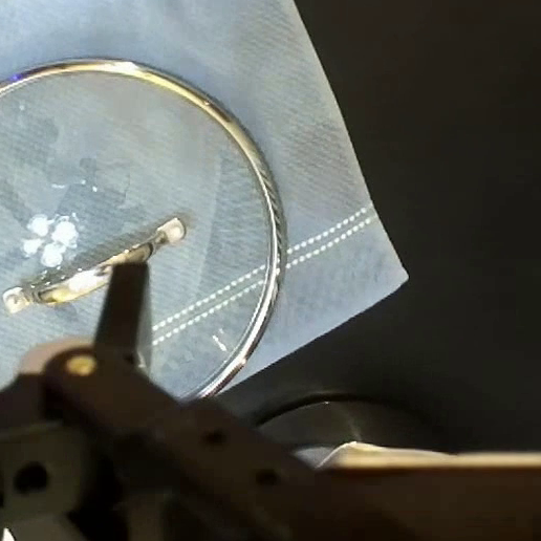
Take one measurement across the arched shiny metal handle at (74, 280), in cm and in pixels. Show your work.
True size: about 12.8 cm
Edges: (6, 310), (184, 233)
Size in pixels = sqrt((184 - 6)^2 + (310 - 233)^2) = 194 px
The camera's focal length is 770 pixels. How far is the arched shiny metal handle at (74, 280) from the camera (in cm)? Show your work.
Distance = focal length * true size / size in pixels = 770 * 12.8 / 194 = 50.8 cm
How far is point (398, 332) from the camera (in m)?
0.557
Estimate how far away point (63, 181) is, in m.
0.502
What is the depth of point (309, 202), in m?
0.530
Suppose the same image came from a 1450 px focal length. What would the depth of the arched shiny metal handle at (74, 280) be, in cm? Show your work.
Distance = focal length * true size / size in pixels = 1450 * 12.8 / 194 = 95.7 cm
